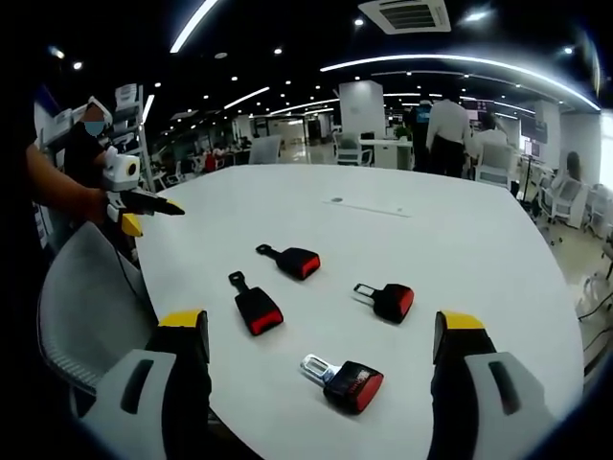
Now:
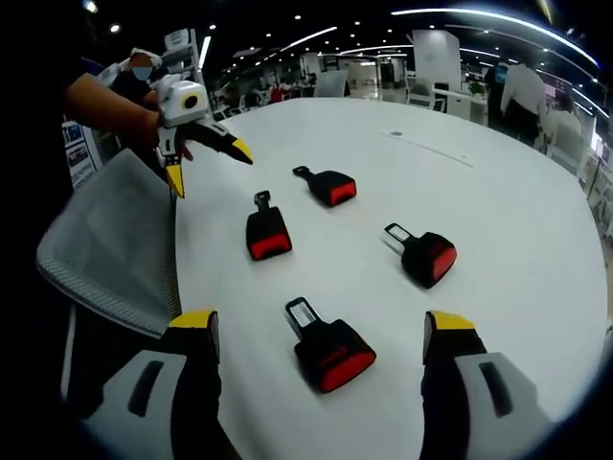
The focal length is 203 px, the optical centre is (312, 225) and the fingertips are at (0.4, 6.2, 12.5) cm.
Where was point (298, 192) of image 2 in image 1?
[269, 270]
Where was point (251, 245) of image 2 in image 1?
[251, 324]
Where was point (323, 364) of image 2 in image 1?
[352, 392]
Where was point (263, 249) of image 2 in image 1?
[261, 325]
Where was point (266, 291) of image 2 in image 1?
[276, 359]
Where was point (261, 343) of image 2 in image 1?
[292, 398]
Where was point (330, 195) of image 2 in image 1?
[302, 271]
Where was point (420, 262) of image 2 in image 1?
[389, 306]
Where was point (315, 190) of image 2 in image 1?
[284, 266]
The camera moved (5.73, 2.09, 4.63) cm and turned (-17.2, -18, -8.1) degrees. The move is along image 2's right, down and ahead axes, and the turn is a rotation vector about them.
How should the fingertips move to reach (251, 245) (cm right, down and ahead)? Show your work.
In image 1: (251, 324)
Lens distortion: too large to triangulate
Depth by eye ~ 22.3 cm
Right of the camera ~ -7.0 cm
Down from the camera ~ 2.3 cm
From the fingertips = (right, down, depth) - fingertips = (-7.0, 2.3, 22.3) - (0.4, 6.2, 12.5) = (-7.4, -3.9, 9.8) cm
Between the fingers? no
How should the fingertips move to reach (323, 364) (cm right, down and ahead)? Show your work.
In image 1: (352, 392)
Lens distortion: significant, but it mostly cancels in the depth
With the camera's turn undone = (352, 392) rotated by (17.2, 18, 8.1) degrees = (392, 325)
Shift in x = 392 - 323 = 69 px
Pixels from centre = 392 - 312 = 80 px
Depth = (focal length * move right - pixels from centre * move ahead) / shift = (203 * 5.73 - 80 * 4.63) / 69 = (1163.19 - 370.4) / 69 = 792.79 / 69 = 11.5 cm
Right of the camera ~ 0.8 cm
Down from the camera ~ 9.6 cm
From the fingertips = (right, down, depth) - fingertips = (0.8, 9.6, 11.5) - (0.4, 6.2, 12.5) = (0.4, 3.4, -1.0) cm
Between the fingers? no
